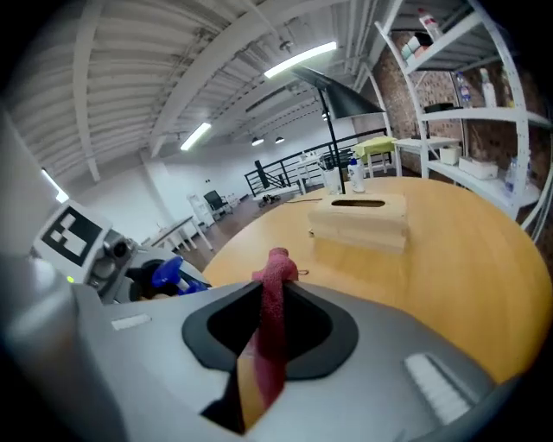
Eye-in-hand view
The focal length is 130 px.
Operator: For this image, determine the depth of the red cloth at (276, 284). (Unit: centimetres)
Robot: 9.5cm.
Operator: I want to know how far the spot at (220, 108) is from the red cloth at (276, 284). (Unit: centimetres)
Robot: 396.2cm.
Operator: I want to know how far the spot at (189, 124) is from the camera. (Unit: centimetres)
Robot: 254.9cm.
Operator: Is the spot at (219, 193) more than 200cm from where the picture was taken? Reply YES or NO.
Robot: YES.
